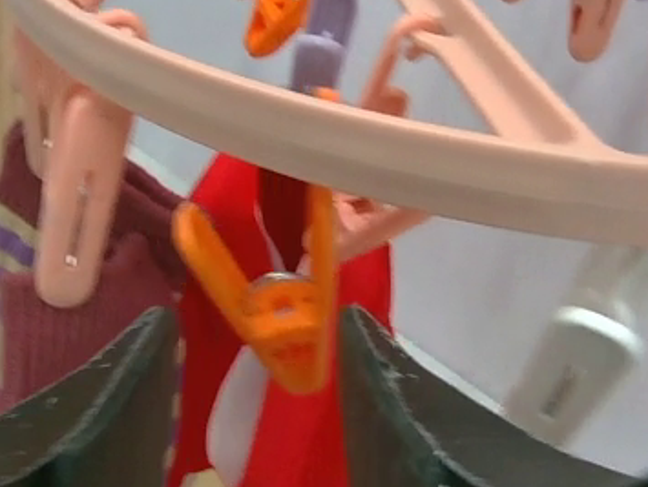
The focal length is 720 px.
Depth estimate for the orange peg at pixel 274,307, please. Give it in cm.
16.4
At what distance from the camera does pixel 548,267 appear, in cm?
56.2
Looking at this photo, what's the depth of pixel 484,343, in cm?
62.1
Identify the one closer to the camera: pixel 634,445 or pixel 365,462.
pixel 365,462
Distance of the orange peg at pixel 274,307 relative to pixel 365,462, in cm?
6.0
